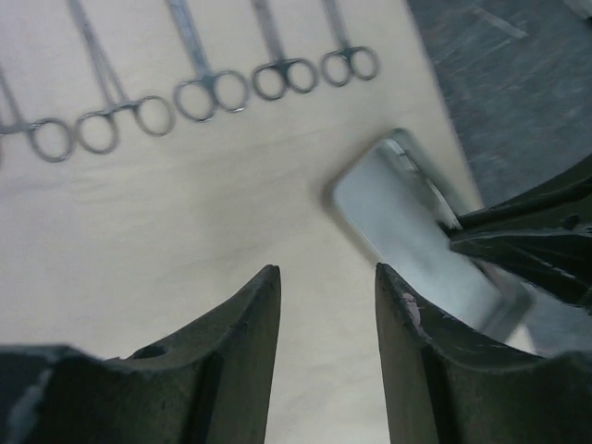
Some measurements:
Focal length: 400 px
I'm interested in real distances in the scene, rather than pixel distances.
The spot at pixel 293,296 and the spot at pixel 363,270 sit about 6.1 cm from each other.
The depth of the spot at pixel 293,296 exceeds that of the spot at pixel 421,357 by 23.6 cm.
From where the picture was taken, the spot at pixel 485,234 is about 22.3 cm away.
